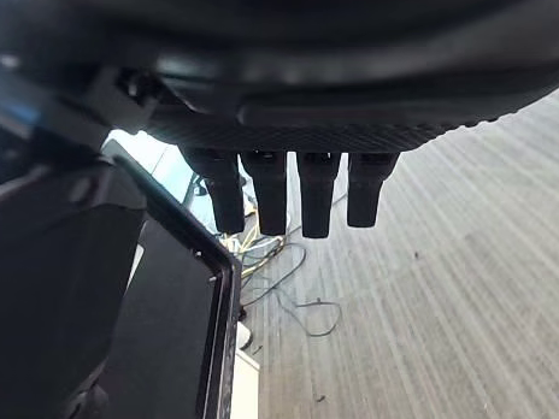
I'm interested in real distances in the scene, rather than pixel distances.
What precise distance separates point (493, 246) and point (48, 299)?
74.3 cm

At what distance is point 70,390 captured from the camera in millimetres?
76

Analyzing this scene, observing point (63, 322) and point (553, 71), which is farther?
point (63, 322)

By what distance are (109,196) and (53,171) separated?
0.037 ft

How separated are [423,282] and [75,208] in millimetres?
749

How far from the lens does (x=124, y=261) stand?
0.283 feet

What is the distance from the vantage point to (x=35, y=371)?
0.264ft

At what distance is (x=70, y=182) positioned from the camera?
2.64 inches

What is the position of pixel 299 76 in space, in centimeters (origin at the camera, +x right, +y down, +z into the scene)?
(0.3, -2.2, 5.9)

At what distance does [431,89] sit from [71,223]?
0.07 metres

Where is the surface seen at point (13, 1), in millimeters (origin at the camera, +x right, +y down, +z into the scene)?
(-36, -28, 50)

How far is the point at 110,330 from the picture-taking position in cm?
9.1

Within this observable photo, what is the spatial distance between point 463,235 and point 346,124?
75.1 centimetres

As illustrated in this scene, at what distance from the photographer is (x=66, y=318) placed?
80 millimetres

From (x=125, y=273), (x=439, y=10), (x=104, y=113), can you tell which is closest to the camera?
(x=439, y=10)

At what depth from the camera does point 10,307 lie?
0.07 meters

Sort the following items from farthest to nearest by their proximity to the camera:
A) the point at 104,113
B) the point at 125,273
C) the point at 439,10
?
the point at 125,273
the point at 104,113
the point at 439,10

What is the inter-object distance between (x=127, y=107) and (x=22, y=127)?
17 mm

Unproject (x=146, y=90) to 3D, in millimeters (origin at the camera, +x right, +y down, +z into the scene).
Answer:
(-25, -22, 69)

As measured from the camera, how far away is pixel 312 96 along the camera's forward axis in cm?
6.3

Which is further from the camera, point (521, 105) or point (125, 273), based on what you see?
point (125, 273)

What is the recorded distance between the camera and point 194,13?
0.166 feet
